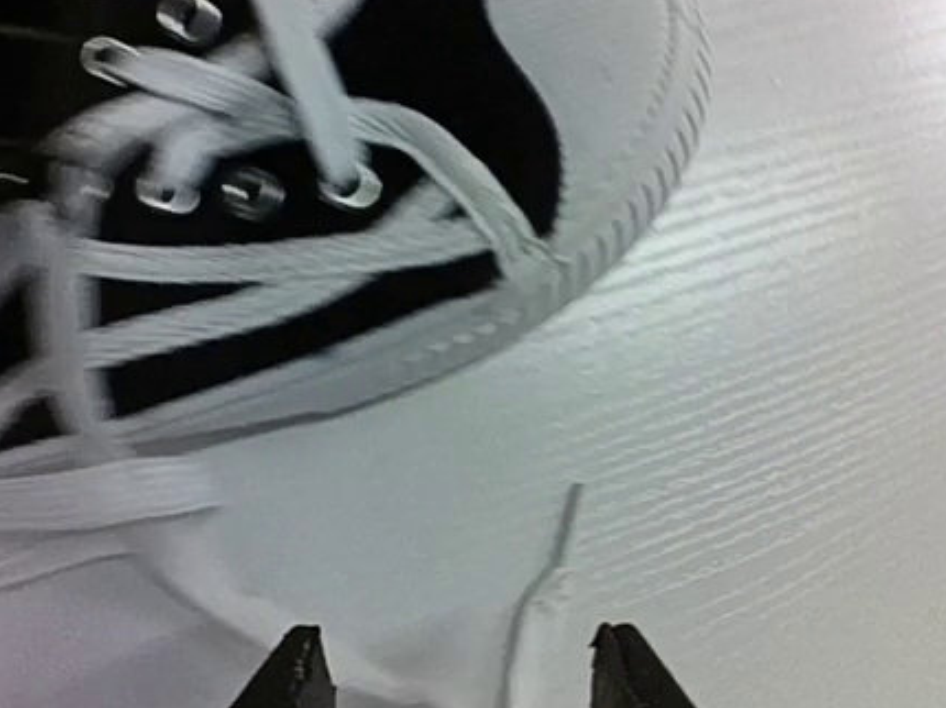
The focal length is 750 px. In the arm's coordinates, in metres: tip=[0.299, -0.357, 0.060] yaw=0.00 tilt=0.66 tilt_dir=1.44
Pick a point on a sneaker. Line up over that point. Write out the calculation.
Sneaker: pixel (388, 115)
Where the gripper would land: (441, 586)
Offset right in the picture ~ -0.012 m
Offset up in the picture ~ 0.083 m
Picture right, in the arm's axes = (cos(yaw), sin(yaw)) = (cos(0.00), sin(0.00)) = (1.000, 0.000)
Picture up, in the arm's axes = (-sin(yaw), cos(yaw)) = (0.000, 1.000)
Move = offset right * picture right + offset up * picture up = -0.012 * (1.000, 0.000) + 0.083 * (0.000, 1.000) = (-0.012, 0.083) m
Target = tip + move = (0.299, -0.357) + (-0.012, 0.083) = (0.287, -0.274) m
Distance to move = sqrt((-0.012)**2 + 0.083**2) = 0.084 m
Lined up before the move (within 0.02 m)? 0.084 >= 0.02, so no
